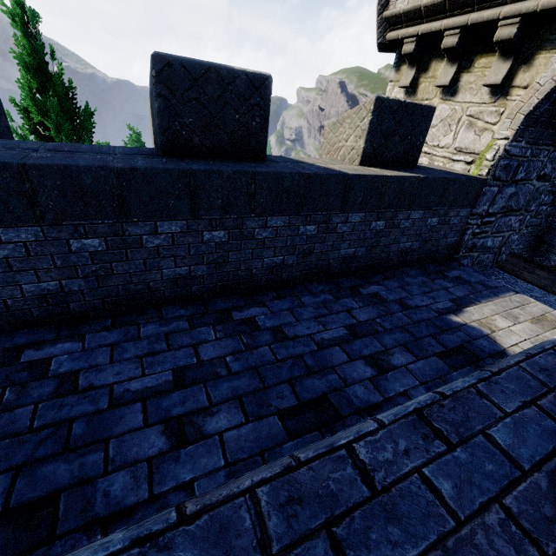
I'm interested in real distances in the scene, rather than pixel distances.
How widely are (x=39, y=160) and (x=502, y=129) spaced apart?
6690 millimetres

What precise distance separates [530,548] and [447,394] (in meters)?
0.64

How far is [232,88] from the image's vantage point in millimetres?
3240

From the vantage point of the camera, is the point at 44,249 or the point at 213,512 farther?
the point at 44,249

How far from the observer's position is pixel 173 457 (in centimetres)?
208

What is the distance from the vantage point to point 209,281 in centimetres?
370

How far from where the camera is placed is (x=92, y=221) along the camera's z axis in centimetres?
277

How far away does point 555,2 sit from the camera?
3.85 meters

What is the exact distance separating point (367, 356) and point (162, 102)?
3.65m

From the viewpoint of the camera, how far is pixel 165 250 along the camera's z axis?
323cm

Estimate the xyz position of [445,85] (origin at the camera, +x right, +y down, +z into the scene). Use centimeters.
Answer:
(333, -383, 553)

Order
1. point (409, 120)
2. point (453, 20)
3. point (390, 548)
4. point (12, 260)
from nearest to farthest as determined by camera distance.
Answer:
point (390, 548)
point (12, 260)
point (409, 120)
point (453, 20)

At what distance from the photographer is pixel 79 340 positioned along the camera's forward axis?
116 inches

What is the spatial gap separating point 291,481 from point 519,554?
83 cm

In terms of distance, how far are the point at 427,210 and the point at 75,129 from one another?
9.13 m

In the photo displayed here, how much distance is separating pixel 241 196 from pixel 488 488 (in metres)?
3.11

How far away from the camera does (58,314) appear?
10.1ft

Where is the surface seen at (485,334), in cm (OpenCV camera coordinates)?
(286, 78, 383)

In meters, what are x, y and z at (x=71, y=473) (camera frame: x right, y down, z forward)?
(-1.42, 1.35, 1.91)

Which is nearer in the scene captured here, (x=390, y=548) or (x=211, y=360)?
(x=390, y=548)

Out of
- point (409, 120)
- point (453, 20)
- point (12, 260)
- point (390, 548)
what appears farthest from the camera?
point (453, 20)

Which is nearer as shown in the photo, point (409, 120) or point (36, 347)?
point (36, 347)

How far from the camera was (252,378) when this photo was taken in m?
2.76
